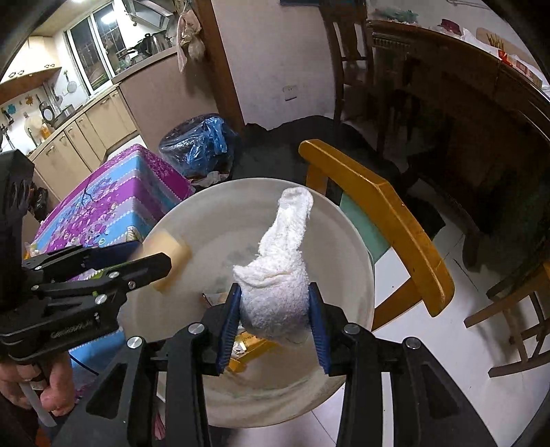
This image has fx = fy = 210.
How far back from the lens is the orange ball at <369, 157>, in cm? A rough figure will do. orange ball not visible
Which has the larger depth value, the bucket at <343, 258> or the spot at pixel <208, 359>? the bucket at <343, 258>
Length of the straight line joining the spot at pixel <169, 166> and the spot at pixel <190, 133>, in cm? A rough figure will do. 39 cm
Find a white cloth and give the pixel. <278, 275>
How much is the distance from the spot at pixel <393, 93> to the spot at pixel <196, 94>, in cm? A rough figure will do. 113 cm
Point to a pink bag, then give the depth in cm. not in the image
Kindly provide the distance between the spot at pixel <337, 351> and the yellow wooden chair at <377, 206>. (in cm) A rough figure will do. 17 cm
